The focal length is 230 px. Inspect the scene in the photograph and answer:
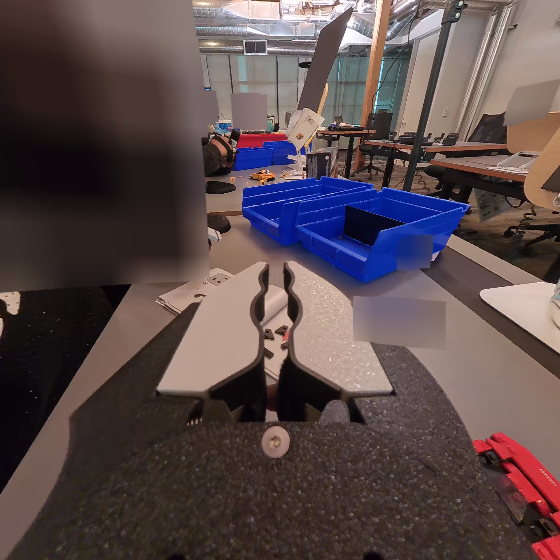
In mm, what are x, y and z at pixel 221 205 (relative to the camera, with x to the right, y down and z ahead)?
(-203, -259, 813)

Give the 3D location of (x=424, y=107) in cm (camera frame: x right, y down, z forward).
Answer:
(41.4, -49.4, 67.3)

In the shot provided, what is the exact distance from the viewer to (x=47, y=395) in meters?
0.260

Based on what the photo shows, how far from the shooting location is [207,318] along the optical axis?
0.286ft

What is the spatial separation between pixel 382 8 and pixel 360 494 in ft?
19.836

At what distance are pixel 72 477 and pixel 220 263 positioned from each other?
47.3cm

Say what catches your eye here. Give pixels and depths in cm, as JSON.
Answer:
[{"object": "booklet", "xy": [194, 290], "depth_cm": 42.1}, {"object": "red car", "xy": [521, 484], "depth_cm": 17.1}, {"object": "white tray", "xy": [521, 309], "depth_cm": 36.5}, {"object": "yellow Lego vehicle", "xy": [263, 176], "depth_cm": 111.4}]

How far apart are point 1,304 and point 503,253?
8.926 ft

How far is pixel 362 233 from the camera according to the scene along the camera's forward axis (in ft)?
1.821

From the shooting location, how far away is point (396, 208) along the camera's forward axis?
0.605 meters

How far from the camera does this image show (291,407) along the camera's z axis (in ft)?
0.816

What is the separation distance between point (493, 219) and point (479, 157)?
952 millimetres

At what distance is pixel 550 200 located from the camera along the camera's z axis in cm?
32.9

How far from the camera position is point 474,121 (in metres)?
4.468

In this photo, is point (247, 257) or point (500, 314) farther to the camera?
point (247, 257)

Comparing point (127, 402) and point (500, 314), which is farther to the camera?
point (500, 314)

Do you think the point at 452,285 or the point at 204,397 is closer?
the point at 204,397

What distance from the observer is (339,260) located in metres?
0.433
